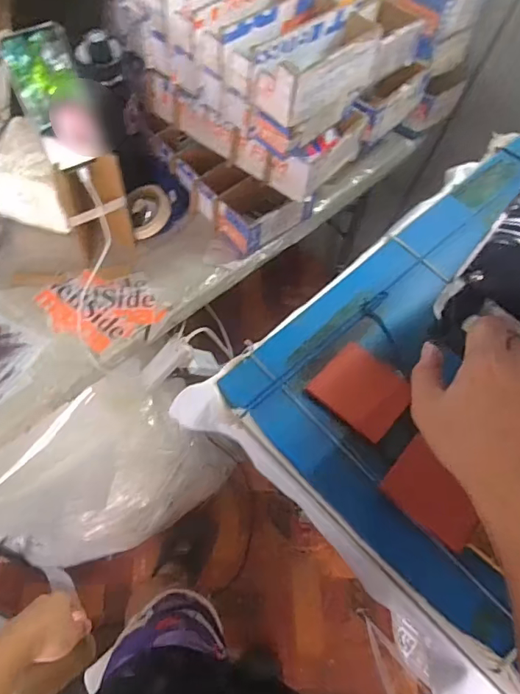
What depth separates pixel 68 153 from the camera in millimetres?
681

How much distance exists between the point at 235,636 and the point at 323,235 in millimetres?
1231

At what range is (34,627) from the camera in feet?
1.642

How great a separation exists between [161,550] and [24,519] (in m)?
0.593

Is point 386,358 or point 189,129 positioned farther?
point 189,129

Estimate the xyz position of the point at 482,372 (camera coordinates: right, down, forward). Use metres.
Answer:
(0.142, 0.017, 0.328)

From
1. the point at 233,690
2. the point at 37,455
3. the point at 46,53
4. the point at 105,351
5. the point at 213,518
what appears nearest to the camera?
the point at 233,690

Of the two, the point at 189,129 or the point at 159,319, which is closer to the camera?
the point at 159,319

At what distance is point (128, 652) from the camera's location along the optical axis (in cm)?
56.2

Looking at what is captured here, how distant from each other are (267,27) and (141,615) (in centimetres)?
82.4

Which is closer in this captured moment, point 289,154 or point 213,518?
point 289,154

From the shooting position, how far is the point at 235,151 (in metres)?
0.826

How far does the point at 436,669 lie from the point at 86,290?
0.702 meters

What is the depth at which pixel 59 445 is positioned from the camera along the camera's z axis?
93.0 cm

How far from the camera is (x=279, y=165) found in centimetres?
79.8

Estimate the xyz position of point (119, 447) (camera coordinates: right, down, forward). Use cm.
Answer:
(-26.6, 18.9, 91.1)

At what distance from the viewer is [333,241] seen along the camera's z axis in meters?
1.683

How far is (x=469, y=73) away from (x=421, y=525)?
0.888 m

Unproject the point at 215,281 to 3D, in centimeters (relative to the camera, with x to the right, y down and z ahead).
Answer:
(-7.8, -11.2, 84.7)

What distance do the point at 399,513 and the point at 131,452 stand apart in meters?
0.580

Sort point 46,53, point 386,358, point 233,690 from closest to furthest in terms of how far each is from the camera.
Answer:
point 233,690 → point 386,358 → point 46,53

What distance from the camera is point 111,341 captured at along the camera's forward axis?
764 millimetres

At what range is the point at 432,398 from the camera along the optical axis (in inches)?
13.84
